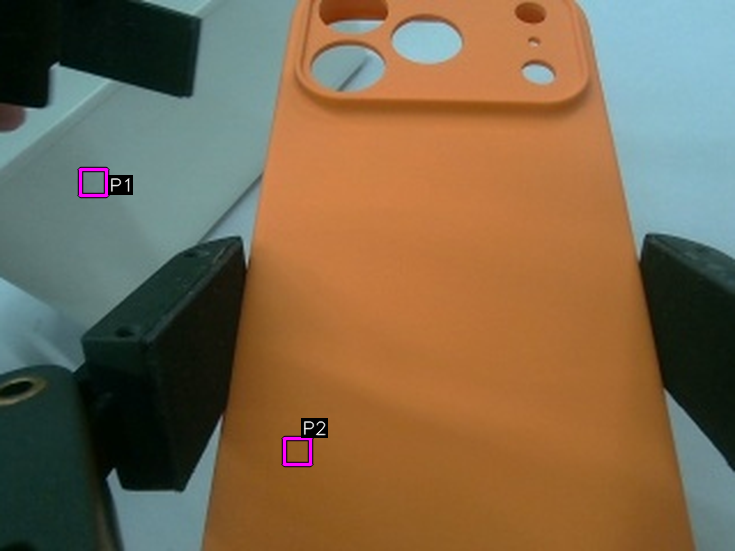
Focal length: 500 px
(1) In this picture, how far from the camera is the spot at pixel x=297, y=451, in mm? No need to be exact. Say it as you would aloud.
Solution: Seventy-three millimetres
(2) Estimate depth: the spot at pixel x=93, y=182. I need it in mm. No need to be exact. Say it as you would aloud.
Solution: Two hundred forty-one millimetres
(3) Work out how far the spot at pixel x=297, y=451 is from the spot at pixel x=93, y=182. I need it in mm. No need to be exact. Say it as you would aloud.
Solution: Two hundred sixteen millimetres
